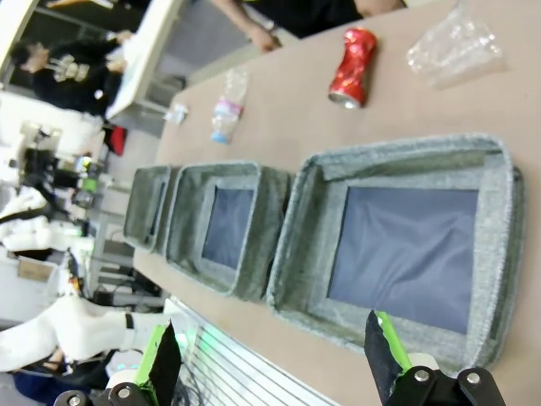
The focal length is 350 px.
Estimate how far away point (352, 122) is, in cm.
49.6
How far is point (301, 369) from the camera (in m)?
0.490
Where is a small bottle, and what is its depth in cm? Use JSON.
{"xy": [227, 110], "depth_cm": 72.5}
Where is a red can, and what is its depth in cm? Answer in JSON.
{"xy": [348, 91], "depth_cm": 45.8}
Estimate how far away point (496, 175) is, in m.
0.261
